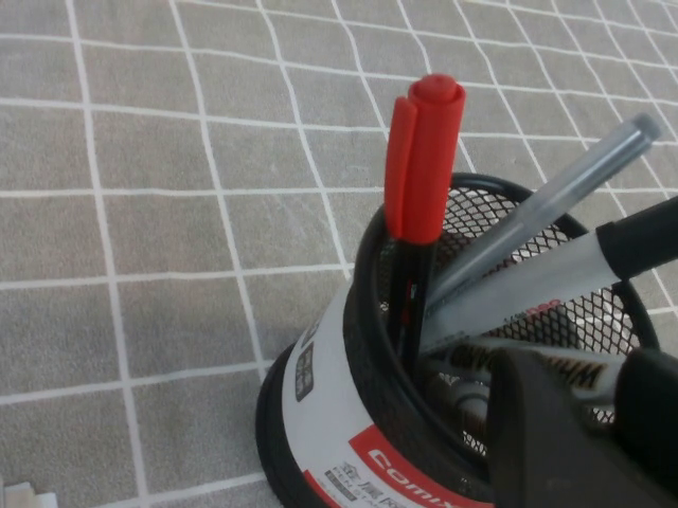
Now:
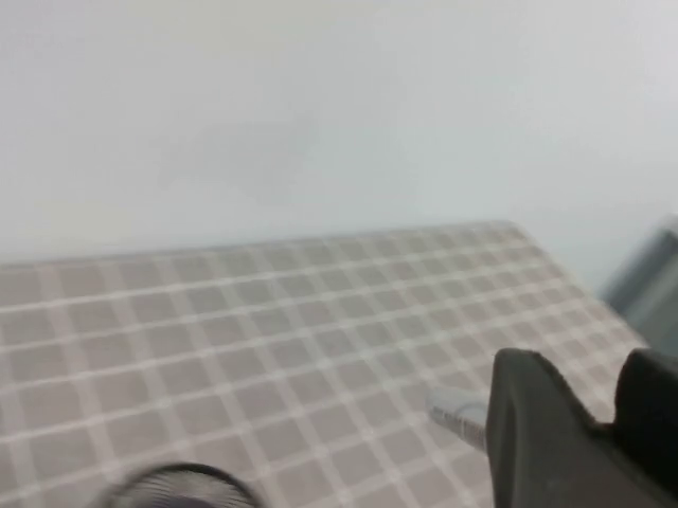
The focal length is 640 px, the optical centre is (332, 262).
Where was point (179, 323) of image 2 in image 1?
[404, 41]
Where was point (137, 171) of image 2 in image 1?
out of view
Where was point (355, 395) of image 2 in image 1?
[619, 193]
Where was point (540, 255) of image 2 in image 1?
out of view
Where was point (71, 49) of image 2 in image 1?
out of view
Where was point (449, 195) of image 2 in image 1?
out of view
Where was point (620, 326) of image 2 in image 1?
out of view
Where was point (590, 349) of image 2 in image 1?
out of view
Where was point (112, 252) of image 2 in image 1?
out of view
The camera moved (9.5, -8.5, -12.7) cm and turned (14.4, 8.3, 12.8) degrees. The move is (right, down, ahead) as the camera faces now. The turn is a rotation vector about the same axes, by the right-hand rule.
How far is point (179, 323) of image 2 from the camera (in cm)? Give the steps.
Match in image 1: (404, 41)
Lens distortion: small
Corrected for the turn = (404, 41) rotated by (-14.4, -8.3, -12.8) degrees = (279, 209)
Parallax in y = 209 − 323 = -114 px
Pixels from centre = 209 − 262 = -53 px
Depth = (focal length × move down − pixels from centre × move ahead) ÷ parallax = (640 × (-8.5) − (-53) × (-12.7)) ÷ (-114) = (-5440 − 673.1) ÷ (-114) = -6113.1 ÷ (-114) = 53.6 cm
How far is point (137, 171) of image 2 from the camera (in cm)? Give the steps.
Match in image 1: out of view, so can't triangulate
Estimated depth ≈ 52.4 cm
